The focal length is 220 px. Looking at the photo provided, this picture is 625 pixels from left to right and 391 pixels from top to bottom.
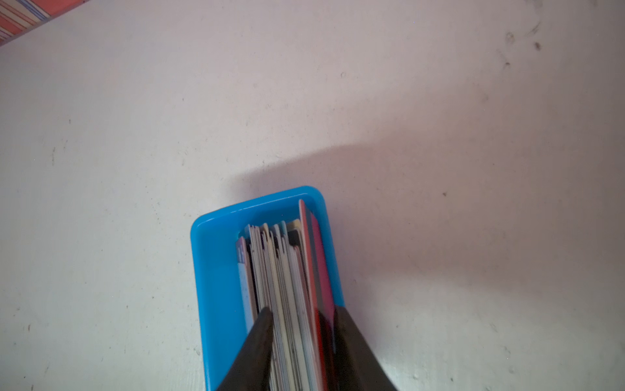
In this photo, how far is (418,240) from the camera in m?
0.139

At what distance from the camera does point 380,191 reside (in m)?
0.150

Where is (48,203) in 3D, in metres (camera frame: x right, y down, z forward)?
(-0.329, 0.011, 0.286)

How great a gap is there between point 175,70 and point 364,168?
0.220 m

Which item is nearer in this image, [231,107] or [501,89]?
[501,89]

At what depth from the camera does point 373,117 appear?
15.8cm

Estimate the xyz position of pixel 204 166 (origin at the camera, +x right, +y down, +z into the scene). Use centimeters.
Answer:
(-8.8, -2.5, 20.4)

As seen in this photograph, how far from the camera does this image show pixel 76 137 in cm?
28.1

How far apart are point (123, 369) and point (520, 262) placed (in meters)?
0.329

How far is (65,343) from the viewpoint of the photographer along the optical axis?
24.3 centimetres

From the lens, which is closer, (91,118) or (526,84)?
(526,84)

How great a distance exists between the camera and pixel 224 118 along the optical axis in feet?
0.665

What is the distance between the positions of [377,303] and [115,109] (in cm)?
33.5

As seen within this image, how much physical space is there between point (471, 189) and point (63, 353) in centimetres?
41.7

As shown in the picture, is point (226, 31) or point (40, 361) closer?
point (226, 31)

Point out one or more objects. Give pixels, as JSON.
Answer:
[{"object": "credit cards", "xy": [287, 270]}, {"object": "small blue tray", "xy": [216, 270]}]

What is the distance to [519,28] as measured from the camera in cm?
13.4

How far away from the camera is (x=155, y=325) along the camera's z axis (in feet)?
0.665
